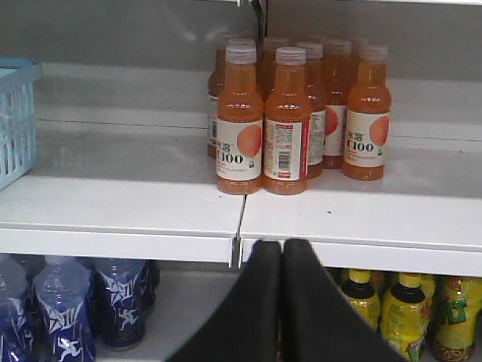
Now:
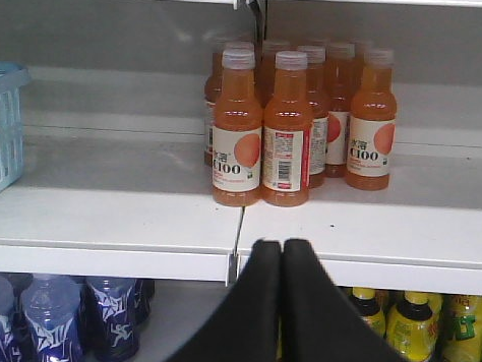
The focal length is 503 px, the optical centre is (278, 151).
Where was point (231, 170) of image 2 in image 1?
[234, 160]
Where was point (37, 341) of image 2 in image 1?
[48, 323]
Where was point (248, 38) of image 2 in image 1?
[250, 35]
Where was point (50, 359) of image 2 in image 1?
[61, 341]
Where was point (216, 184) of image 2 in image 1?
[219, 173]
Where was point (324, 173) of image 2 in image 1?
[322, 164]
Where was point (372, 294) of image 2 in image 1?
[368, 278]
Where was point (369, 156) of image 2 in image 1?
[365, 147]
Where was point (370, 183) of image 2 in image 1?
[366, 173]
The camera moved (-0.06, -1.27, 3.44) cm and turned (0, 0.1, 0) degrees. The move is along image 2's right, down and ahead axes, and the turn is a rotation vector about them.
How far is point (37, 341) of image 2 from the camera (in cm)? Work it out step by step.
Same point in image 1: (48, 323)
Lens distortion: small
Corrected for the turn = (48, 323) rotated by (0, -0.1, 0) degrees = (47, 323)
Disparity in y = 323 - 341 = -18 px
Pixels from centre = 323 - 151 = 172 px
Depth = (focal length × move down - pixels from centre × move ahead) / disparity = (503 × (-1.27) - 172 × 3.44) / (-18) = (-638.81 - 591.68) / (-18) = -1230.49 / (-18) = 68.4 cm
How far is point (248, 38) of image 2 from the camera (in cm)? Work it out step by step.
Same point in image 1: (250, 35)
Lens distortion: small
Corrected for the turn = (250, 35) rotated by (0, -0.1, 0) degrees = (249, 35)
Disparity in y = 35 - 38 = -3 px, too small to triangulate
Depth ≈ 78.9 cm
